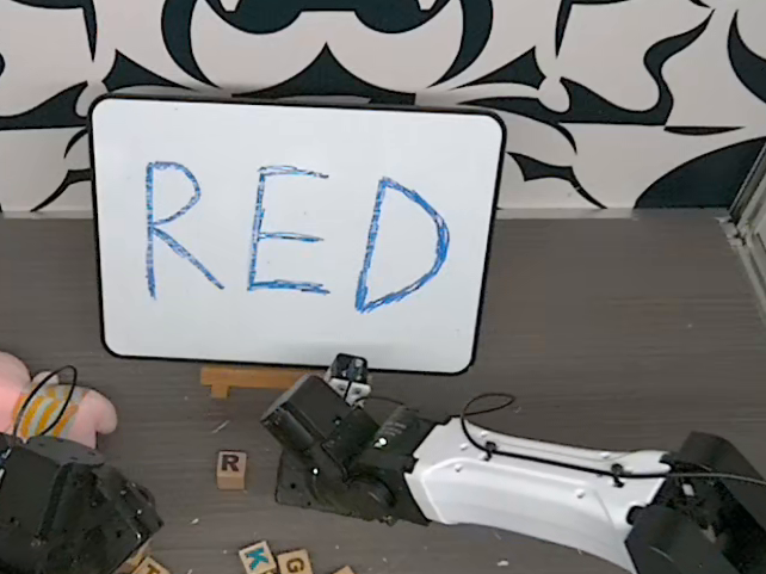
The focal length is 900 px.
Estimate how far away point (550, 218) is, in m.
1.227
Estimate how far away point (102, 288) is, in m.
0.986
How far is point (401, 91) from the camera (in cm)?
113.1
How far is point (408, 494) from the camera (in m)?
0.648
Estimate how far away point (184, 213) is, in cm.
94.6
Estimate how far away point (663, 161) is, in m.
1.207
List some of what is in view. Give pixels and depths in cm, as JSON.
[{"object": "wooden block teal K", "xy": [257, 557], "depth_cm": 89.9}, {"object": "whiteboard with RED writing", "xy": [230, 232], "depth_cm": 95.5}]
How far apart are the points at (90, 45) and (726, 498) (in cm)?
84.4
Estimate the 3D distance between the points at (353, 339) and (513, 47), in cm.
41.2
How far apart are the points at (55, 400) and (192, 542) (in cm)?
20.8
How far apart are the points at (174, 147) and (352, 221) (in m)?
0.197
